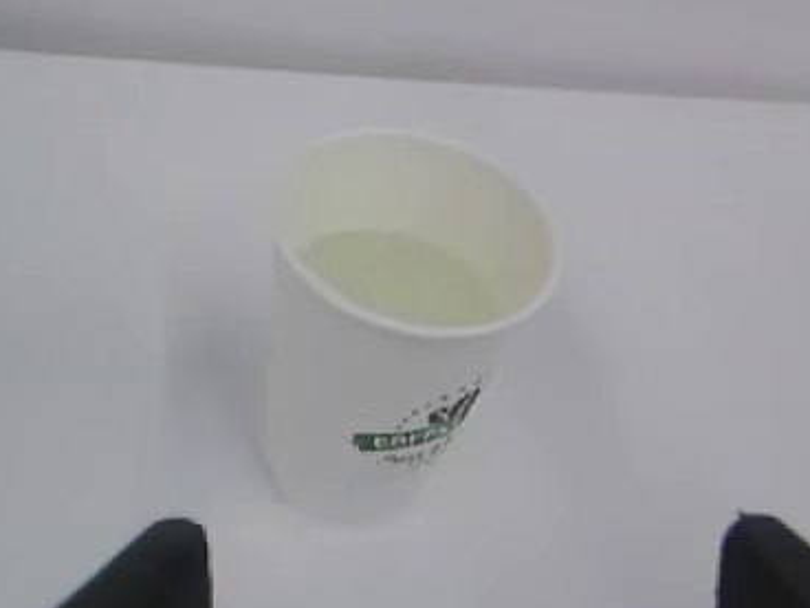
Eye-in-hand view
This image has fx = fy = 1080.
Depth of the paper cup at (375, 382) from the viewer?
about 29.2 centimeters

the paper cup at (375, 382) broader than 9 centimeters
no

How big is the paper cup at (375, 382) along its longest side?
about 13.1 centimeters

